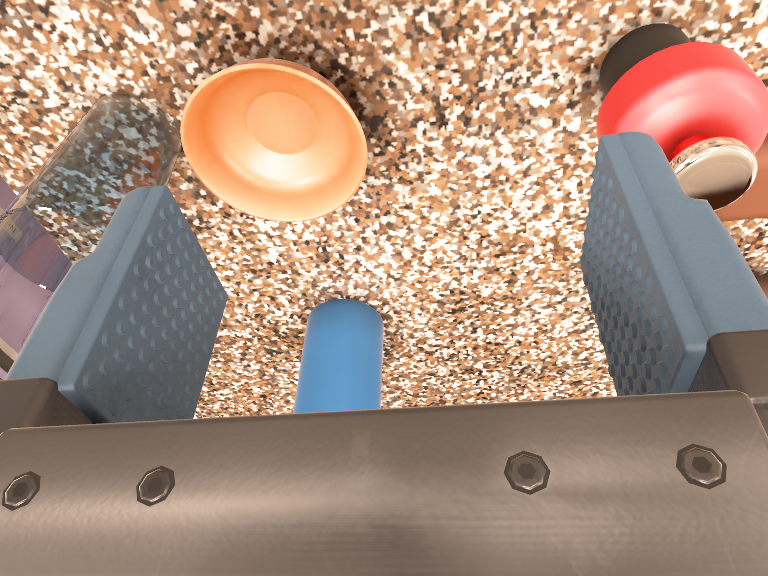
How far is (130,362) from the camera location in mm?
103

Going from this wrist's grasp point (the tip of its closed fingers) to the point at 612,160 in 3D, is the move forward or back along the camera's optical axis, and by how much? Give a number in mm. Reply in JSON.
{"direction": "back", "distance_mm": 26}

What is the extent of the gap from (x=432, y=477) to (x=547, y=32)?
0.324 m

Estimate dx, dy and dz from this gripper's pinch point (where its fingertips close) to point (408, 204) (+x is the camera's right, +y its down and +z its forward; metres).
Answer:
(0.018, -0.049, 0.292)

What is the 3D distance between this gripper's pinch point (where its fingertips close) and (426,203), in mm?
297

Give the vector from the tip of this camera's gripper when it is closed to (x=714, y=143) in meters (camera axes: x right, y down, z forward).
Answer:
(0.148, -0.050, 0.120)

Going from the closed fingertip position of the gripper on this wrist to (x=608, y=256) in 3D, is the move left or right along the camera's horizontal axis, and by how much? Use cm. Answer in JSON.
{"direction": "right", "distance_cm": 4.3}

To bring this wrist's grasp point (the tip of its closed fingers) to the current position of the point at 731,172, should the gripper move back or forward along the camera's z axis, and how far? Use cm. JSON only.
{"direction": "forward", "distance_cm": 12.6}

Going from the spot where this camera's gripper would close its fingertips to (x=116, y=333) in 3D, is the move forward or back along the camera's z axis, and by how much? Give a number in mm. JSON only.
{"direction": "back", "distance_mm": 30}

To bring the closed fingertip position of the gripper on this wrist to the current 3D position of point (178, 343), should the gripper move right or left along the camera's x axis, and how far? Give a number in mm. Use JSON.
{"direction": "left", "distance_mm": 45}

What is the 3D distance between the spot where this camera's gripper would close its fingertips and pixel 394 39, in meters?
0.239

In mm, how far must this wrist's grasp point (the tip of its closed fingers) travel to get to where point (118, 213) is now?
58

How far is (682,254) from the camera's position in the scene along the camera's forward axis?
0.281ft

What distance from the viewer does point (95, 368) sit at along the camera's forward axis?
94 mm

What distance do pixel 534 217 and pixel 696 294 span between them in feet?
1.179

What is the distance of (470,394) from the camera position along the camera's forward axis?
62.2 centimetres

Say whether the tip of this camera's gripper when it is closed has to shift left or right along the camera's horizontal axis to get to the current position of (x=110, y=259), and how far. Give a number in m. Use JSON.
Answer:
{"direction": "left", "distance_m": 0.053}

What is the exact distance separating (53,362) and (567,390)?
0.586 metres

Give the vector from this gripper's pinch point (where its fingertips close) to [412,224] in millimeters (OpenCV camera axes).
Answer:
(22, -35, 307)

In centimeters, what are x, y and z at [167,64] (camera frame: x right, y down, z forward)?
(-13.4, -13.8, 34.6)
